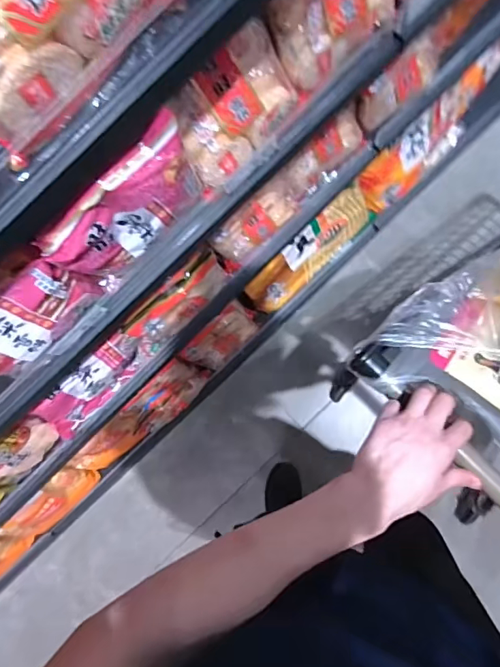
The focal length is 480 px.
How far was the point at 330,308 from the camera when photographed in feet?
4.590

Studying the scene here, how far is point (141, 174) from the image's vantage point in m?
0.440

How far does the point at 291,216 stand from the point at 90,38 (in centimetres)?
59.0

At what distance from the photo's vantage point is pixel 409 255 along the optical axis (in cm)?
141.6

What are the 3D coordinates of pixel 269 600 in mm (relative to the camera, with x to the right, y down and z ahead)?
(14, 193, 347)

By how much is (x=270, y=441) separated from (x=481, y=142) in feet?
3.522

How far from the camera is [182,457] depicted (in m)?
1.458

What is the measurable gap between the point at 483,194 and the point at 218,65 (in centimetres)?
114.5

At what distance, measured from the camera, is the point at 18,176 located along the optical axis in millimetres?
374

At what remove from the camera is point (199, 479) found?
4.791 feet

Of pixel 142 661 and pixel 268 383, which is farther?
pixel 268 383

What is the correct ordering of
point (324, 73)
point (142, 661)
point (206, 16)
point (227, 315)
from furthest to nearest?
point (227, 315), point (324, 73), point (206, 16), point (142, 661)

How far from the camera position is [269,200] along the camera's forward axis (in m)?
0.839

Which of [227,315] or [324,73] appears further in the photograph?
[227,315]

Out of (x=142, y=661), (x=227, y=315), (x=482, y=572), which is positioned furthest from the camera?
(x=482, y=572)

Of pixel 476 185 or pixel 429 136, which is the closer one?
pixel 429 136

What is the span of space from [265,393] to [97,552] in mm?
744

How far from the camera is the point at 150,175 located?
0.445 metres

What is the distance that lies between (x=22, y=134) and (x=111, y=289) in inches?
11.94

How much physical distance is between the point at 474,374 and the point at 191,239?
397 millimetres

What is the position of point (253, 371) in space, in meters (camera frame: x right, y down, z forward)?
(0.009, 0.114, 1.450)

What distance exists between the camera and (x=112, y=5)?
0.316 meters

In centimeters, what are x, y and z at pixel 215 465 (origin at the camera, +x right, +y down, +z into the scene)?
(-10.5, 40.2, 146.3)
